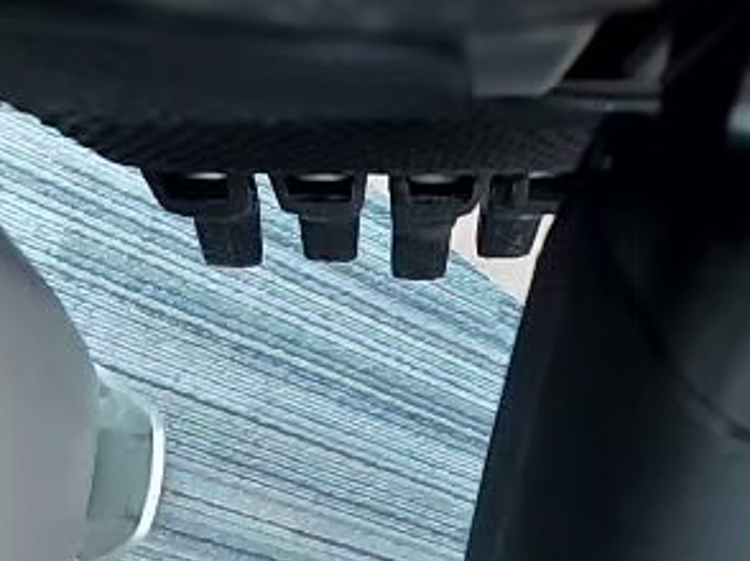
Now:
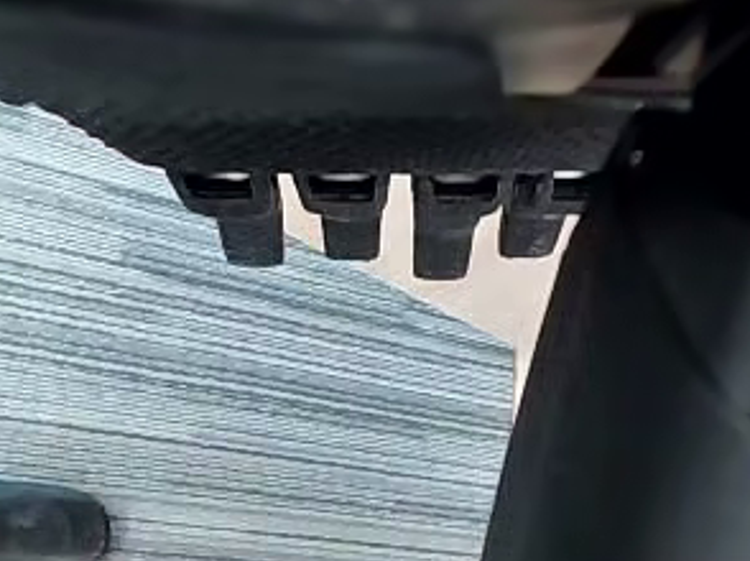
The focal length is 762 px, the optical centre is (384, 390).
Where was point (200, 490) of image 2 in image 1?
[247, 472]
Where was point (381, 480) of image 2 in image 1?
[446, 500]
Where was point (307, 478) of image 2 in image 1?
[366, 481]
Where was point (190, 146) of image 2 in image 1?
on the gripper
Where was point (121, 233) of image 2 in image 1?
hidden
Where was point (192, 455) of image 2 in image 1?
[245, 429]
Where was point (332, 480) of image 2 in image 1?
[394, 489]
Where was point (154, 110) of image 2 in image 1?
on the gripper
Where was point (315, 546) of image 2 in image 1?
out of view
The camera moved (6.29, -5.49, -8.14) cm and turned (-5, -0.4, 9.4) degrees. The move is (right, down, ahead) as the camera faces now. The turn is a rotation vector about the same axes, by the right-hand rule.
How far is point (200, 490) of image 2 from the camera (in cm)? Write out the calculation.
Same point in image 1: (247, 472)
Lens distortion: small
Without the rotation = (247, 472) rotated by (5, 0.4, -9.4) degrees = (263, 426)
Disparity in y = 426 - 490 = -64 px
Pixels from centre = 426 - 390 = 36 px
Depth = (focal length * move down - pixels from centre * move ahead) / disparity = (762 * (-5.49) - 36 * (-8.14)) / (-64) = (-4183.38 - (-293.04)) / (-64) = -3890.34 / (-64) = 60.8 cm
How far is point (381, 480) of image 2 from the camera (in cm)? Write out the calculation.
Same point in image 1: (446, 500)
Lens distortion: small
Without the rotation = (446, 500) rotated by (5, 0.4, -9.4) degrees = (462, 421)
Disparity in x = 462 - 381 = 81 px
Pixels from centre = 462 - 384 = 78 px
Depth = (focal length * move right - pixels from centre * move ahead) / disparity = (762 * 6.29 - 78 * (-8.14)) / 81 = (4792.98 - (-634.92)) / 81 = 5427.9 / 81 = 67.0 cm
